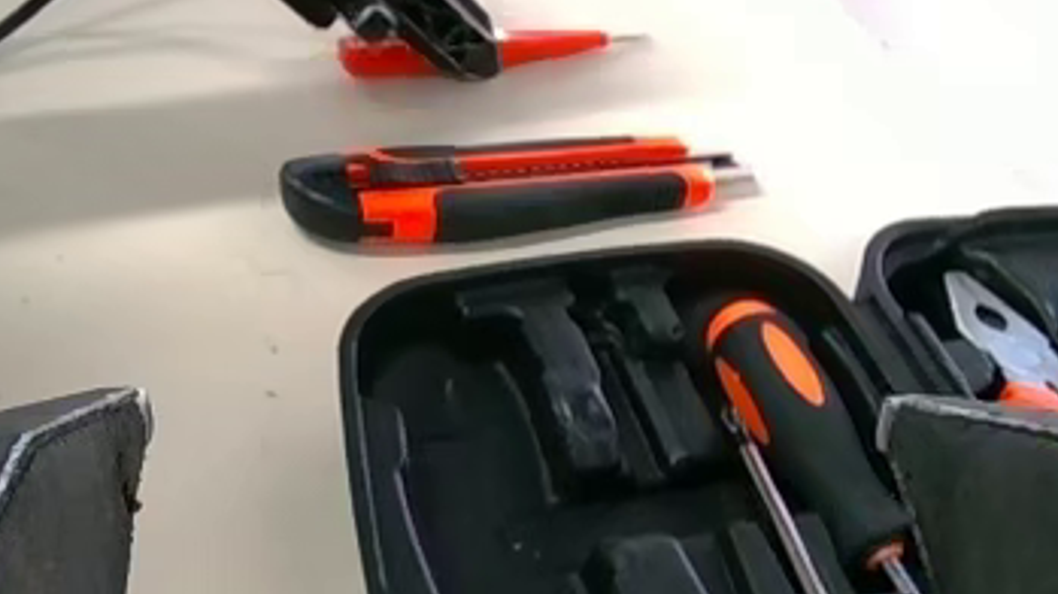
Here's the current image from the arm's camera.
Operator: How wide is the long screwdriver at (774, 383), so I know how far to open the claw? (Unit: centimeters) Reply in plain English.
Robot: To fit around the long screwdriver at (774, 383), the fingers should spread 2.1 centimeters.
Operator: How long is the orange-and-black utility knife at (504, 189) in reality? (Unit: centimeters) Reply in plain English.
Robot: The object referred to as the orange-and-black utility knife at (504, 189) is roughly 15.4 centimeters long.
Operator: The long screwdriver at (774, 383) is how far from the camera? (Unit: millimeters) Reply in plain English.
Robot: The long screwdriver at (774, 383) lies at roughly 299 millimeters from the camera.
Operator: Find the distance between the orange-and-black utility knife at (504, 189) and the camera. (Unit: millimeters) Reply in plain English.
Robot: The estimated depth of the orange-and-black utility knife at (504, 189) from the camera is 372 millimeters.
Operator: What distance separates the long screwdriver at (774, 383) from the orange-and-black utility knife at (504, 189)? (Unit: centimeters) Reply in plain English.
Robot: As the crow flies, the long screwdriver at (774, 383) to the orange-and-black utility knife at (504, 189) is 11.5 centimeters.
